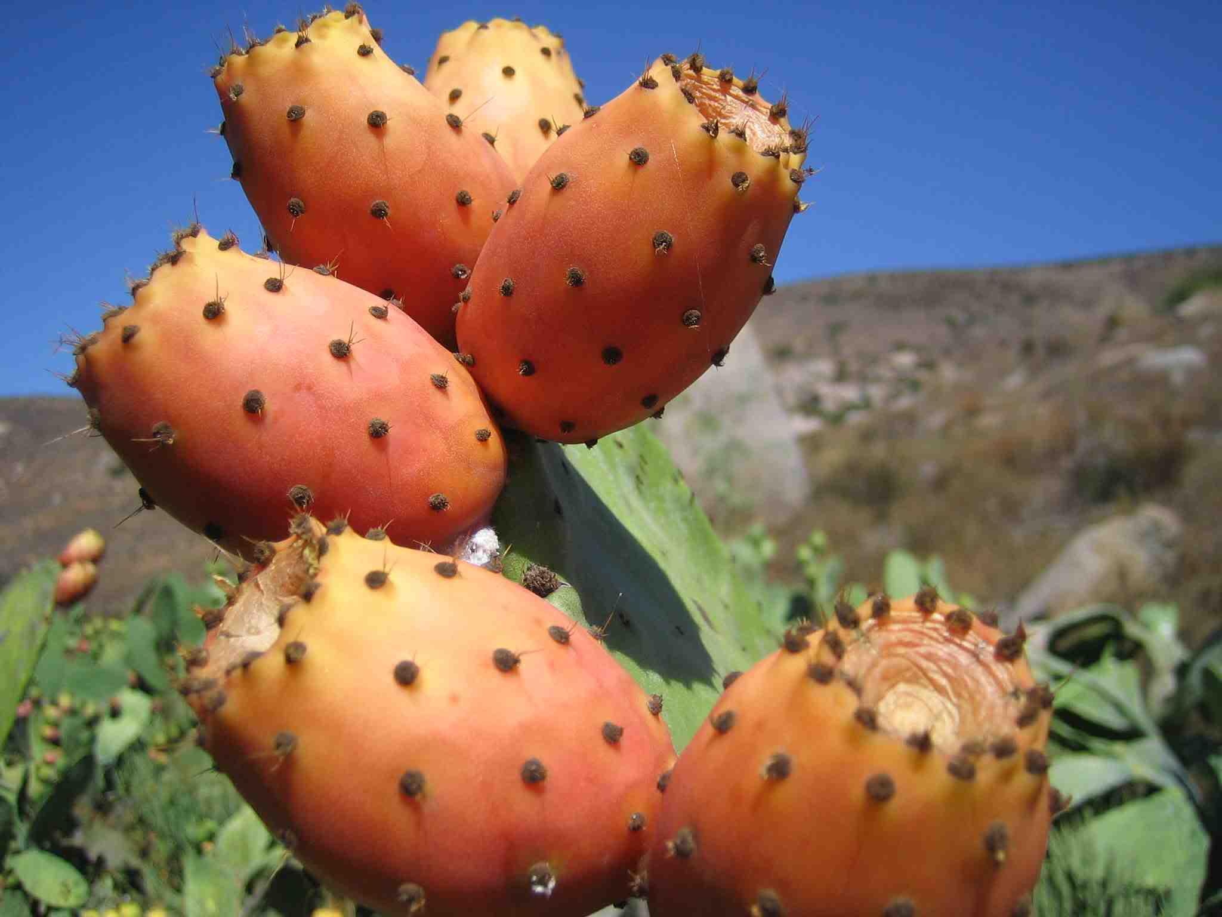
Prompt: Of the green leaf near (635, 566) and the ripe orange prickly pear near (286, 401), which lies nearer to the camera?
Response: the ripe orange prickly pear

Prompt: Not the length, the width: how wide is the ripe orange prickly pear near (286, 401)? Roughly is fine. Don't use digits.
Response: five centimetres

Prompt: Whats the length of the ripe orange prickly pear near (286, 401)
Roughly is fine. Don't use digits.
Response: seven centimetres

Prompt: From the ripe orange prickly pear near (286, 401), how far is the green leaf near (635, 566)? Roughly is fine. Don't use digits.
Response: eleven centimetres

